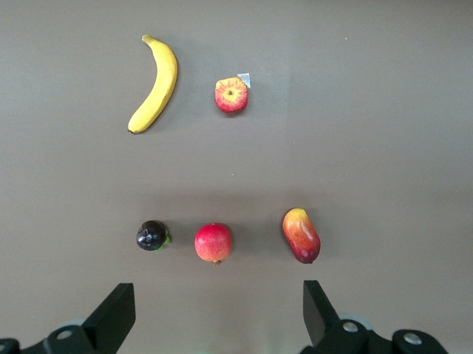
- If the banana slides right in the image, does the sideways gap between it and the apple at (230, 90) get smaller?
A: yes B: no
- A
- Reading this photo right to left, which comes first, the banana or the apple?
A: the apple B: the banana
- A
